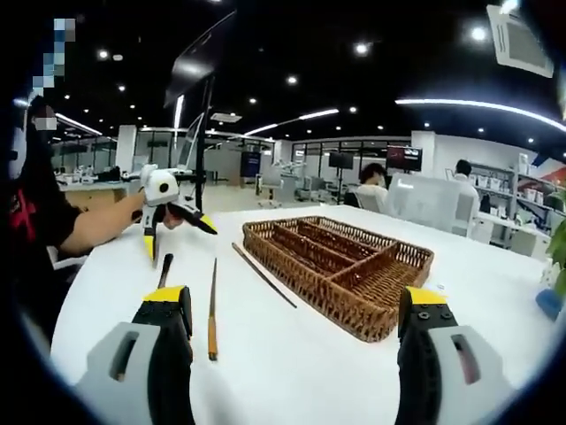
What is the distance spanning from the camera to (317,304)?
224 mm

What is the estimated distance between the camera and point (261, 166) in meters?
5.567

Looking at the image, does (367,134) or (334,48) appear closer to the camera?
(334,48)

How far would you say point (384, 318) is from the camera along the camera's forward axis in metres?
0.152

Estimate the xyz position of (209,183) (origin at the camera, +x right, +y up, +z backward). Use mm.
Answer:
(-2632, 703, -5430)

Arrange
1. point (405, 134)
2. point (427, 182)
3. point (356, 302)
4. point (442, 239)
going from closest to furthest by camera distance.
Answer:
point (356, 302) → point (442, 239) → point (427, 182) → point (405, 134)

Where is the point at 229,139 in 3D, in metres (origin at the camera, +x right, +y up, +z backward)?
(-2.031, 2.130, -5.474)

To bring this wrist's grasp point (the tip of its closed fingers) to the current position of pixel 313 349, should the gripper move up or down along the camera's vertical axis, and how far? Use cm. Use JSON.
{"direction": "down", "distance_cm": 10.7}

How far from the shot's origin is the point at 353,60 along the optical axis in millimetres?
2242

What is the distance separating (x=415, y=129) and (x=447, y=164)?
1434 mm

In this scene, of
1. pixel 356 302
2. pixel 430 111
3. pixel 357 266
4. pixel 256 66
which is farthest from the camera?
pixel 430 111

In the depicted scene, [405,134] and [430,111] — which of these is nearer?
[430,111]

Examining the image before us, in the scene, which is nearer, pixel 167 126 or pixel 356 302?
pixel 356 302

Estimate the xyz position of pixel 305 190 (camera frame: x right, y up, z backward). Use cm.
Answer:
(36.6, 45.0, -547.3)

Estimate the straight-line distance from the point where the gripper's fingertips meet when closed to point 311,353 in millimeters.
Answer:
114

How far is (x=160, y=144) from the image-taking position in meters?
4.676

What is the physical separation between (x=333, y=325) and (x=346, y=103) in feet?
15.518

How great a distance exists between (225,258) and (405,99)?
14.123 ft

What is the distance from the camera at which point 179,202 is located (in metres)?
0.350

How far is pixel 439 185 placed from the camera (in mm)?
780

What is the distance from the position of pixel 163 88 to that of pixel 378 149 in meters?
6.078

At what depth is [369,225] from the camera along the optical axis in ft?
2.302

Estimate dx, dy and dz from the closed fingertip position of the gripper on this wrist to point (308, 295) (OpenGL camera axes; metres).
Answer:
(0.010, -0.068, -0.110)

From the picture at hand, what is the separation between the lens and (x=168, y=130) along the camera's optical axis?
4683 mm

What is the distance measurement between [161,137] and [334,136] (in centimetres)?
563.3

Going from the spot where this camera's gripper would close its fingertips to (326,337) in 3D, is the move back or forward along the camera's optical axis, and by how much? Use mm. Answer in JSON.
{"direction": "forward", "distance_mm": 54}

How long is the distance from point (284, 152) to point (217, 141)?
218.4 cm
